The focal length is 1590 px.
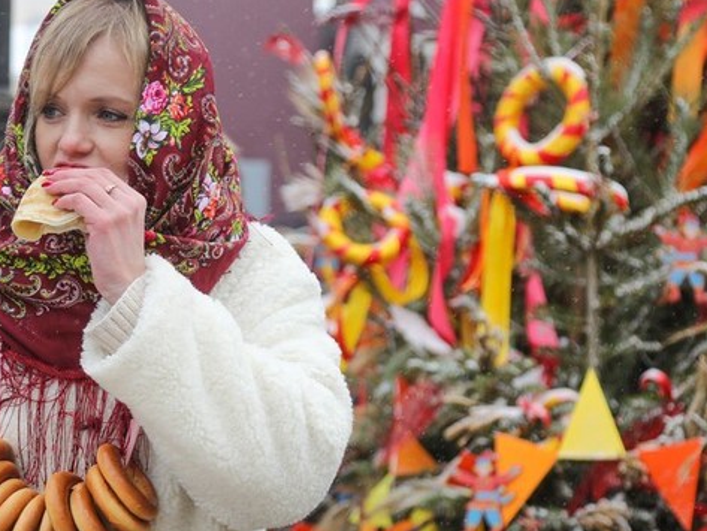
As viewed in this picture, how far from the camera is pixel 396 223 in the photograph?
498cm

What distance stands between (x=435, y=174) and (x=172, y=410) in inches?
116

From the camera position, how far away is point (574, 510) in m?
4.40

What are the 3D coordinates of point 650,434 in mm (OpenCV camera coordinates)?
(814, 462, 4372)

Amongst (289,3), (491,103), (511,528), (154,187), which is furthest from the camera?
(289,3)

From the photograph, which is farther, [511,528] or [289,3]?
[289,3]

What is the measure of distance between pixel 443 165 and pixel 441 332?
0.51 m

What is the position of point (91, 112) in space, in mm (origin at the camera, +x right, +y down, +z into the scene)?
(-362, -211, 2192)

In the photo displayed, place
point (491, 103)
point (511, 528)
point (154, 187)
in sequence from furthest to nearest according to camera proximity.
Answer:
point (491, 103) → point (511, 528) → point (154, 187)

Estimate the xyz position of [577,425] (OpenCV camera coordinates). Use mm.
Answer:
(581, 414, 4134)

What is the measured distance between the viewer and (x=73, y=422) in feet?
7.23

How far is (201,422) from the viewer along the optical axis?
2.00m

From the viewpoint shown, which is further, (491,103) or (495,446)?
(491,103)

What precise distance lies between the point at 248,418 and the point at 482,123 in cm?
352

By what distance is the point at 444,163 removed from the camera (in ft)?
16.3

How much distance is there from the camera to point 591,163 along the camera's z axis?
440cm

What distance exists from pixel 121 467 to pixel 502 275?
101 inches

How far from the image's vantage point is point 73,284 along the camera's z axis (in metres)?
2.20

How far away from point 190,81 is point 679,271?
7.75ft

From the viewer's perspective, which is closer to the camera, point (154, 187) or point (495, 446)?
point (154, 187)

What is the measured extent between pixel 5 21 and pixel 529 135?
5.57 ft

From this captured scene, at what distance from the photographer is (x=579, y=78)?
4448 millimetres

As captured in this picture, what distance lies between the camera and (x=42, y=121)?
2.22 meters
